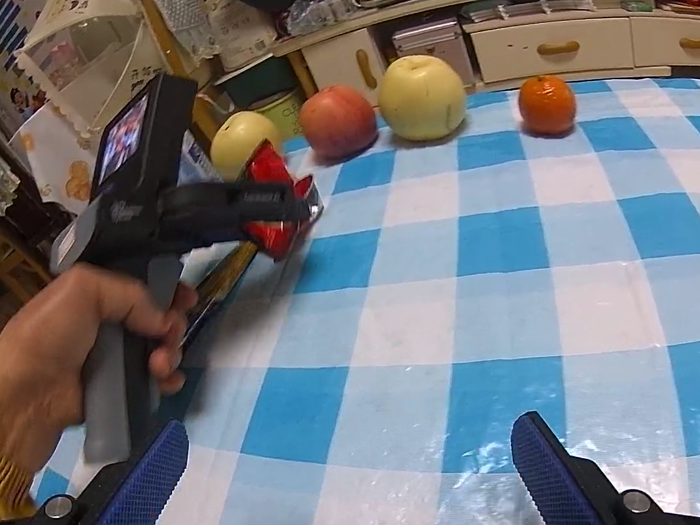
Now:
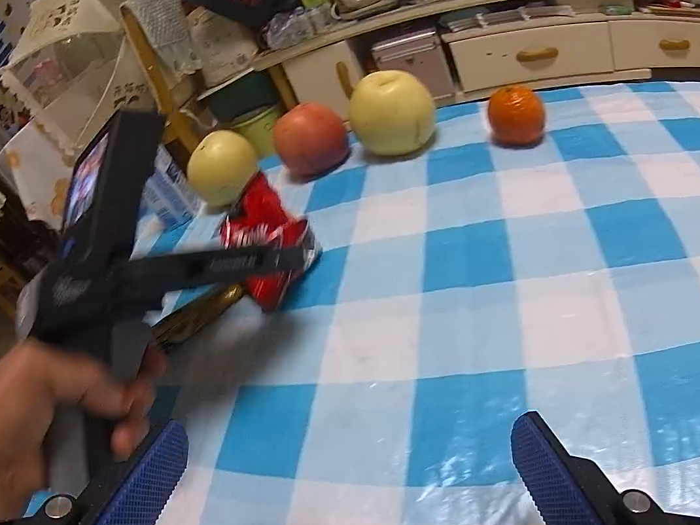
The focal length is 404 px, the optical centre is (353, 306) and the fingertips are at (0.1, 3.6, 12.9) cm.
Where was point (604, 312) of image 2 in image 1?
[637, 302]
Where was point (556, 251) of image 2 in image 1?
[590, 240]
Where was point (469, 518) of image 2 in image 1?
[506, 505]
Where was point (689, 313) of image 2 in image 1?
out of view
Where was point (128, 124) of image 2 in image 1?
[169, 84]
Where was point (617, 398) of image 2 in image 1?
[651, 387]
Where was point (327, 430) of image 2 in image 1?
[360, 414]
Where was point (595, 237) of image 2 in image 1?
[627, 228]
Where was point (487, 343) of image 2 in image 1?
[523, 329]
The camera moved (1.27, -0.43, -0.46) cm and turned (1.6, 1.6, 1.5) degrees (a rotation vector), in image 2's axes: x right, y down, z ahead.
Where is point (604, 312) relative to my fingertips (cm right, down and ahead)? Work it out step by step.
In image 1: (637, 302)
Lens distortion: too large to triangulate
Estimated depth ≈ 18.0 cm
Right of the camera ≈ 13.0 cm
Down from the camera ≈ 0.3 cm
From the fingertips = (right, down, depth) - fingertips = (13.0, 0.3, 18.0) - (0.1, 3.6, 12.9) = (12.9, -3.3, 5.1) cm
Is that point where the fingertips would close? no
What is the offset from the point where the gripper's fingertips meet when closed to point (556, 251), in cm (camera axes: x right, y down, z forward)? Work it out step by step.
In image 1: (590, 240)
Lens distortion: too large to triangulate
Estimated depth ≈ 21.7 cm
Right of the camera ≈ 12.1 cm
Down from the camera ≈ -3.3 cm
From the fingertips = (right, down, depth) - fingertips = (12.1, -3.3, 21.7) - (0.1, 3.6, 12.9) = (12.0, -6.9, 8.8) cm
Is that point where the fingertips would close? no
